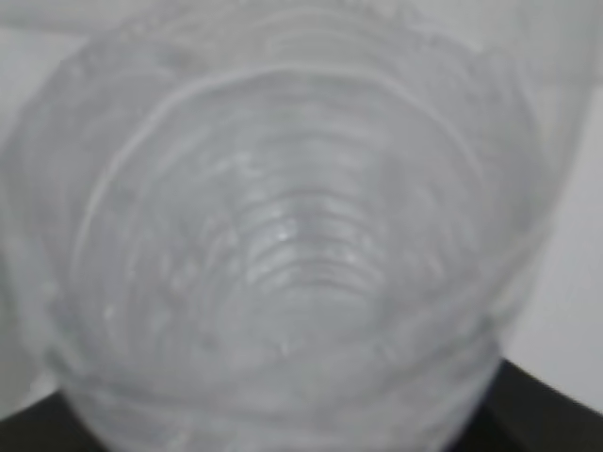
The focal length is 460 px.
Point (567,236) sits 0.303 m from the camera.
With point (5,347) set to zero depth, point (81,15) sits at 0.193 m.
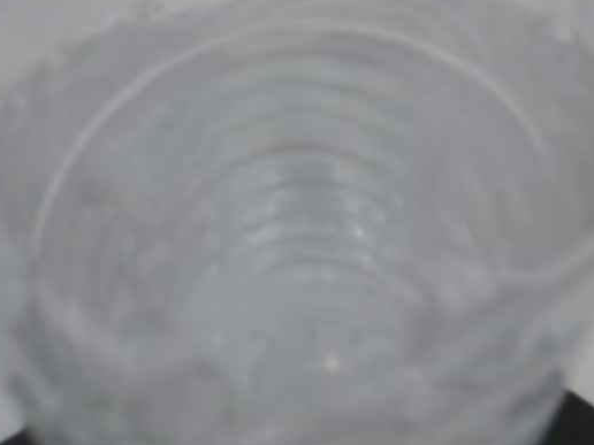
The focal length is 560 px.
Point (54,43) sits 0.428 m from the camera.
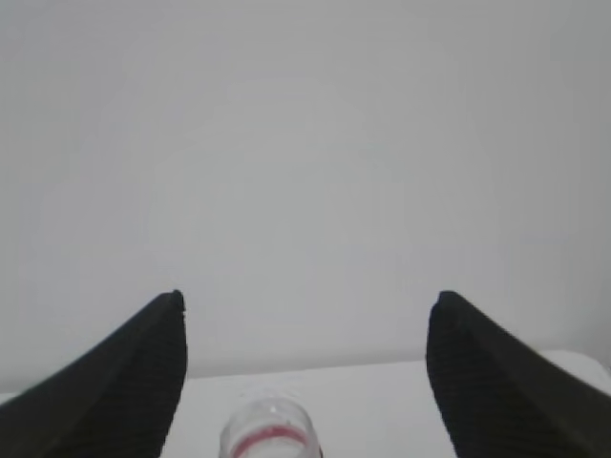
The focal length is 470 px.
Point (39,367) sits 0.495 m from the camera.
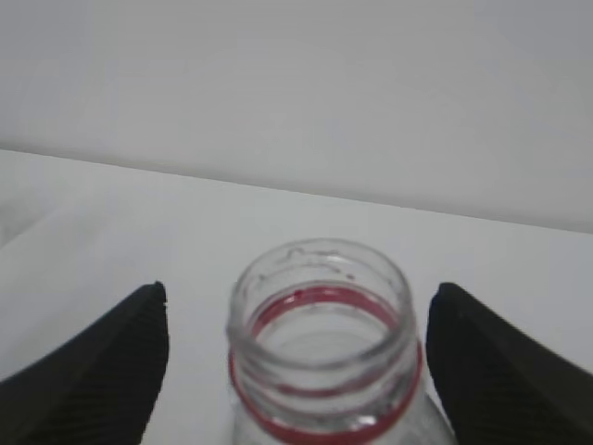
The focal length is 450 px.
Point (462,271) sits 0.385 m from the camera.
